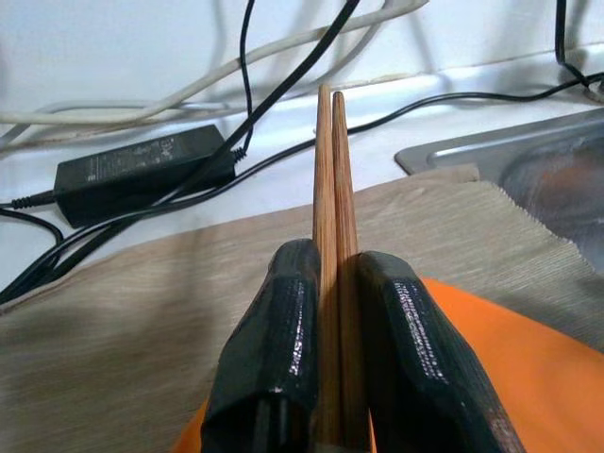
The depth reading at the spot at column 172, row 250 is 248 millimeters.
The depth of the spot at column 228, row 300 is 212 millimeters.
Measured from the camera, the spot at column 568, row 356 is 169 millimeters away.
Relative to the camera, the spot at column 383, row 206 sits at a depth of 268 millimeters.
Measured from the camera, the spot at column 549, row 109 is 387 millimeters away.
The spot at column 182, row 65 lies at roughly 307 millimeters from the camera.
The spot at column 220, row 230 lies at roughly 260 millimeters from the camera.
